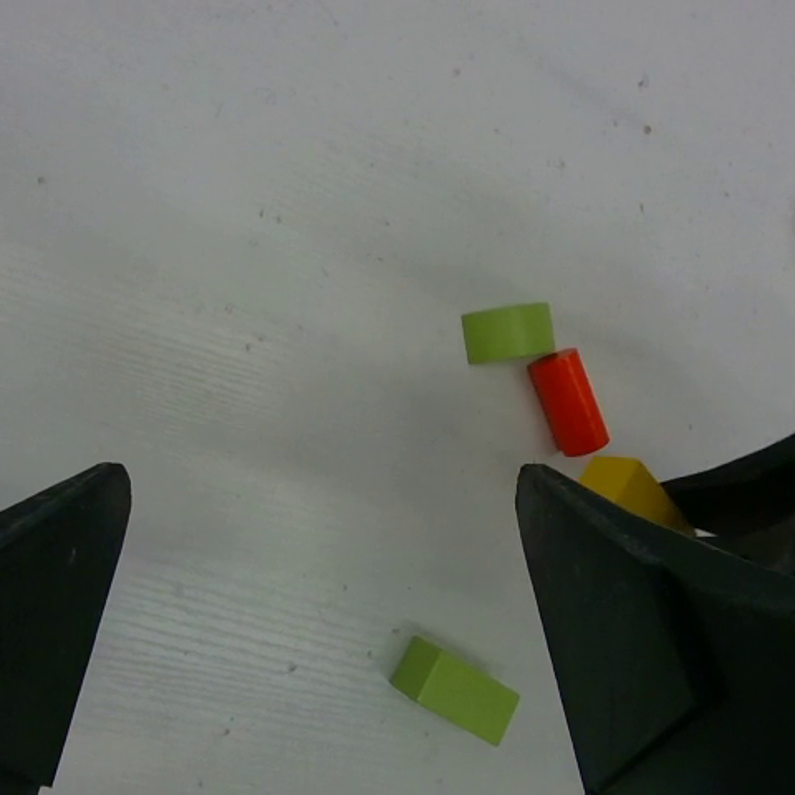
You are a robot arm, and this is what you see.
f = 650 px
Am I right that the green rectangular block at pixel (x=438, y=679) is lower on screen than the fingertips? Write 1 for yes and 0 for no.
1
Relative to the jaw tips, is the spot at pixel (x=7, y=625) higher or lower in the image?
Lower
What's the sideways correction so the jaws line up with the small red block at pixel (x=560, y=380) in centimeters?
11.3 cm to the right
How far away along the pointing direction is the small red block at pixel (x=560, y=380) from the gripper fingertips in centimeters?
Approx. 14.1 cm
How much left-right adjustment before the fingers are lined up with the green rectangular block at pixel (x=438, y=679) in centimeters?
4.6 cm to the right
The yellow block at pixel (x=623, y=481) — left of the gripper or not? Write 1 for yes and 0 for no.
0
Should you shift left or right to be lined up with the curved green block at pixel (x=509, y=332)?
Right
